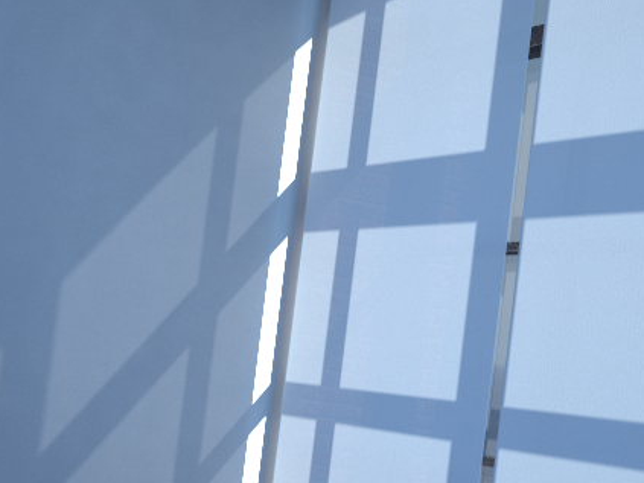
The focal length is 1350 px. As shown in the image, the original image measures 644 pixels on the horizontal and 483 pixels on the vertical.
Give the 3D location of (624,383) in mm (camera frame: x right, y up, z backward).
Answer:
(882, -420, -4108)

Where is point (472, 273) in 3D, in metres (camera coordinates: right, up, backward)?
(0.51, -0.11, -4.73)

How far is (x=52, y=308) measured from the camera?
508 cm

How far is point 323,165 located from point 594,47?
1447mm

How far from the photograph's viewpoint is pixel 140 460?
5.27m

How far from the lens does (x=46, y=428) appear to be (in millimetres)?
5046

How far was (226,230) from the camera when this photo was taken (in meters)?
5.53

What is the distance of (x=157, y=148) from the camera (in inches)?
211

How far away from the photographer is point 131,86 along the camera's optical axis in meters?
5.30

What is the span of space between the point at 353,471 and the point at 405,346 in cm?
53

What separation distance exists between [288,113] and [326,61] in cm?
26

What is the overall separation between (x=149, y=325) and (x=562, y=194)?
5.72 ft

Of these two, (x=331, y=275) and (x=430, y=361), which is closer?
(x=430, y=361)

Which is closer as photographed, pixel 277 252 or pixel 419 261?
pixel 419 261

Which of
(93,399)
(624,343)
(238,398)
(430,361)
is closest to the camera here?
(624,343)

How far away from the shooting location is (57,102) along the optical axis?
5.11 meters

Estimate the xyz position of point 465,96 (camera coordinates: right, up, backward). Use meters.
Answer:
(0.50, 0.51, -4.93)

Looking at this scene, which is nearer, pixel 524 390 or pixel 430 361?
pixel 524 390

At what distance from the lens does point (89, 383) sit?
5156mm

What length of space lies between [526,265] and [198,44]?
5.69ft

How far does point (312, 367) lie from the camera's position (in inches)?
213

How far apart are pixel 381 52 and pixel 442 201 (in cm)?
77

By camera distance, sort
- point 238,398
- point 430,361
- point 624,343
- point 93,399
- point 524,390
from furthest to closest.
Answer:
point 238,398 > point 93,399 > point 430,361 > point 524,390 > point 624,343
